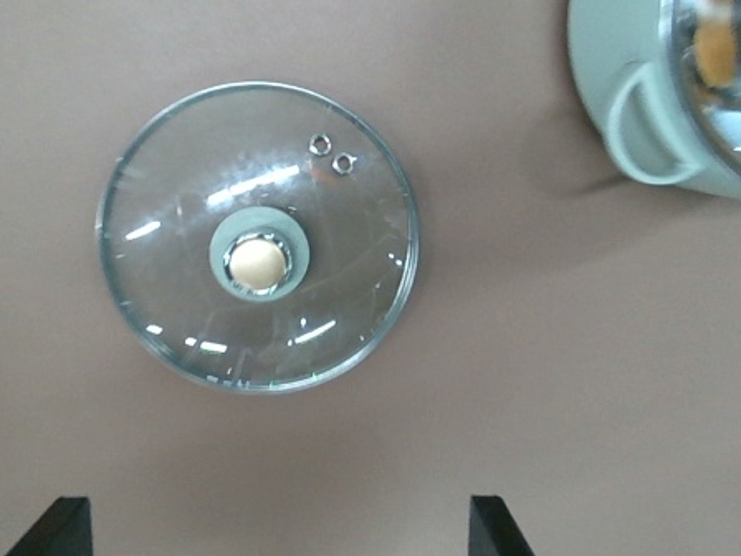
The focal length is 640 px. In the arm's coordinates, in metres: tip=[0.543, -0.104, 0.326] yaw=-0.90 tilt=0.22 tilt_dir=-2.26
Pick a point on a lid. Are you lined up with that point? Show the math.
Lid: at (257, 219)
Spot straight below the gripper: (286, 227)
Gap right in the image ≈ -0.021 m
Gap up in the image ≈ 0.006 m
Image right, in the arm's axes = (cos(yaw), sin(yaw)) = (cos(-0.90), sin(-0.90)) = (0.622, -0.783)
Image up, in the arm's axes = (-sin(yaw), cos(yaw)) = (0.783, 0.622)
Move = gap right * image right + gap up * image up = -0.021 * (0.622, -0.783) + 0.006 * (0.783, 0.622) = (-0.008, 0.020) m
Goal = tip + move = (0.543, -0.104) + (-0.008, 0.020) = (0.535, -0.084) m
Distance to move = sqrt((-0.008)^2 + 0.020^2) = 0.022 m
Lined up (within 0.02 m)? 0.022 >= 0.02, so no
